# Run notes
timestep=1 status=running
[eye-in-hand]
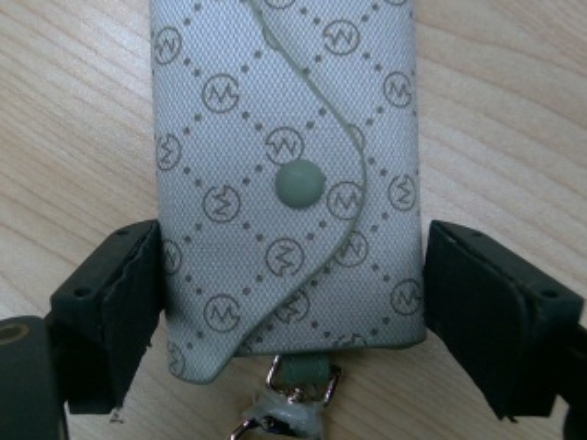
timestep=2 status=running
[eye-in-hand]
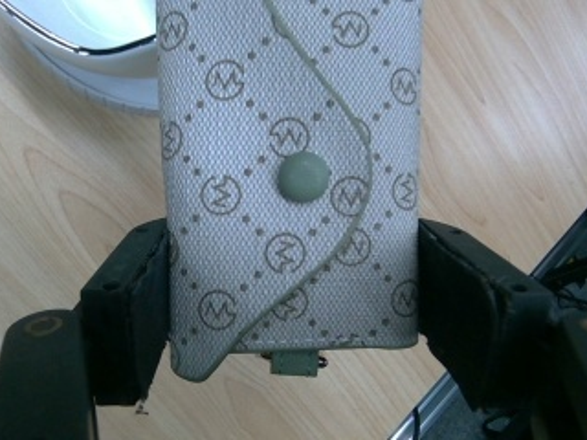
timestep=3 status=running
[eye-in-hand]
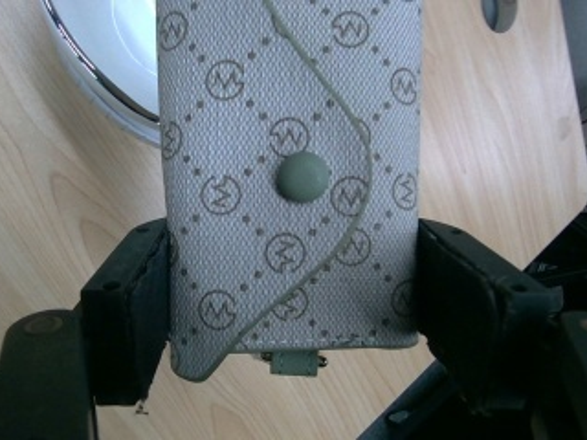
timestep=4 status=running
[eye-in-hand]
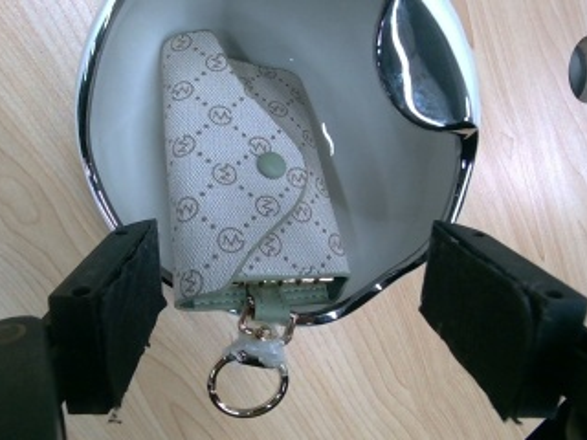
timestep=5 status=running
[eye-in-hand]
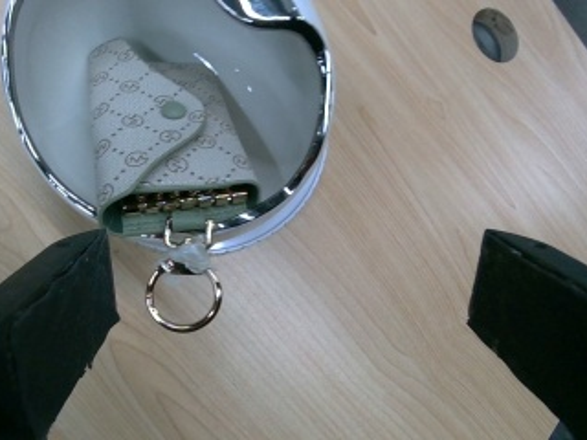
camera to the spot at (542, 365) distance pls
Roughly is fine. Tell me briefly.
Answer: It's about 8cm away.
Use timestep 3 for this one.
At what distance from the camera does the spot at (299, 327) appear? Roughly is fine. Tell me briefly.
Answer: It's 9cm away.
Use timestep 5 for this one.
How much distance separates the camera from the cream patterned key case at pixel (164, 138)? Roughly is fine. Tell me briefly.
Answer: Approximately 15cm.
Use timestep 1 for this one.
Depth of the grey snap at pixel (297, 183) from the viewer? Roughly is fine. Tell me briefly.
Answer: Around 9cm.
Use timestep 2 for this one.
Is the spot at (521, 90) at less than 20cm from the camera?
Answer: no
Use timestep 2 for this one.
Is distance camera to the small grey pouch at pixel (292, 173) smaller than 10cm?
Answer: yes
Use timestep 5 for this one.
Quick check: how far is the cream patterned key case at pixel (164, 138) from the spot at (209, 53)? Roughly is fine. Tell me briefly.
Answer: About 8cm.
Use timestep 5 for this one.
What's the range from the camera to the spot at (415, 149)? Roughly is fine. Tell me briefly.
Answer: It's 30cm away.
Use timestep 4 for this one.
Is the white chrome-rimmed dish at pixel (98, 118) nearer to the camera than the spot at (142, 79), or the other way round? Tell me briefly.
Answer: Going with the white chrome-rimmed dish at pixel (98, 118).
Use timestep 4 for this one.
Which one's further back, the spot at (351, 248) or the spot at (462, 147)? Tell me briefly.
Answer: That would be the spot at (351, 248).
